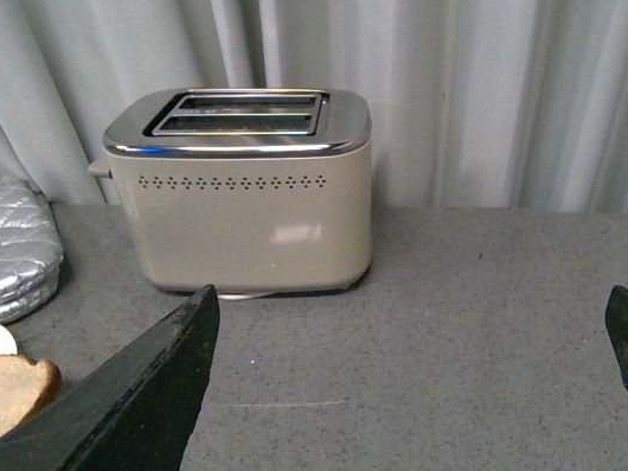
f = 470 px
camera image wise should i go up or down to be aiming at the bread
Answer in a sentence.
Judging by the wrist camera, the tool tip reaches alignment with the bread by moving down.

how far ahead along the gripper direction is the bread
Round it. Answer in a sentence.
For the fingertips to be even with the bread, the arm must advance 6 in.

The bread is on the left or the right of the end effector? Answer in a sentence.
To line up with the bread, the gripper must shift left.

